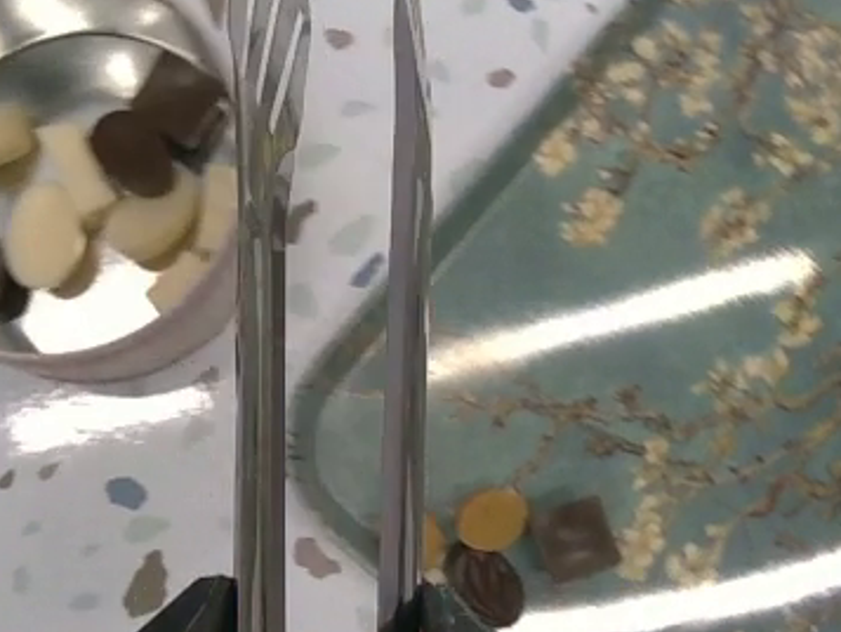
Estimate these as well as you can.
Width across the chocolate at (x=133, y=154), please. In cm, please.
~2.4 cm
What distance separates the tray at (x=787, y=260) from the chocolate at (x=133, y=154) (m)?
~0.249 m
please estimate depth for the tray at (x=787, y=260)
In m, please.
~0.351 m
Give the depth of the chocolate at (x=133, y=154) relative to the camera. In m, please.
~0.329 m
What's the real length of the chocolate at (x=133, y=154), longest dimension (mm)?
~34 mm
